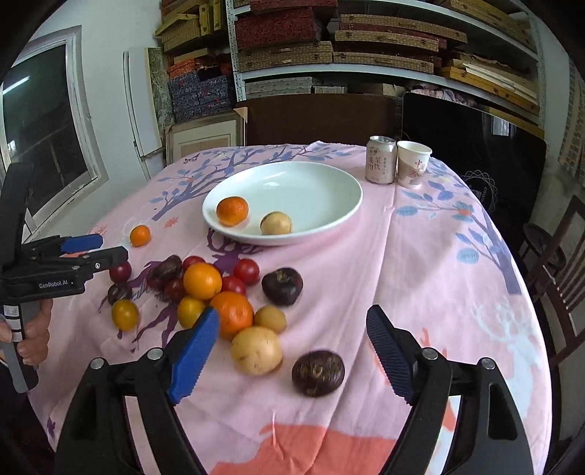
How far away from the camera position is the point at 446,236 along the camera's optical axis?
0.889 feet

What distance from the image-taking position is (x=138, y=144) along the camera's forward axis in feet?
3.703

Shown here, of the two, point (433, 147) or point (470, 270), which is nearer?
point (470, 270)

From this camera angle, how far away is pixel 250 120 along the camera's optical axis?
114.9cm

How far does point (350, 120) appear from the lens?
39.78 inches

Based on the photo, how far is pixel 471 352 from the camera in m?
0.154

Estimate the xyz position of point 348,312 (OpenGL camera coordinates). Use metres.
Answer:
(0.054, -0.063, -0.214)

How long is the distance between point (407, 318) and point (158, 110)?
5.923ft

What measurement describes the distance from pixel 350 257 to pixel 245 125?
1.189m

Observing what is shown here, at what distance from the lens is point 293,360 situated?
182mm

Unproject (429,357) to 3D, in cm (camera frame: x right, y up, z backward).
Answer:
(5.1, -4.1, -6.7)

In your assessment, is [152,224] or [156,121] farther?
[156,121]

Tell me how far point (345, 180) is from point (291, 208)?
0.112 meters

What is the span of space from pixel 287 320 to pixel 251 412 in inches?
3.81

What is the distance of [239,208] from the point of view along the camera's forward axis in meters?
0.308

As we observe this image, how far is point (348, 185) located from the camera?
36.8 cm

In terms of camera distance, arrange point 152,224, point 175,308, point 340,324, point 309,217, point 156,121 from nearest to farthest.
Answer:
point 340,324 < point 175,308 < point 309,217 < point 152,224 < point 156,121

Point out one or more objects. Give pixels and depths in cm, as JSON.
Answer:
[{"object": "lone small orange", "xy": [140, 236], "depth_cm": 32.1}, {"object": "paper cup", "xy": [412, 163], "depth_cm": 36.3}, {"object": "yellow passion fruit", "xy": [276, 223], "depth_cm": 28.0}, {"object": "orange mandarin", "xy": [232, 211], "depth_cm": 30.6}, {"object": "white plate", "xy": [311, 190], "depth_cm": 40.3}, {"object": "drink can", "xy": [380, 159], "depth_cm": 38.8}]
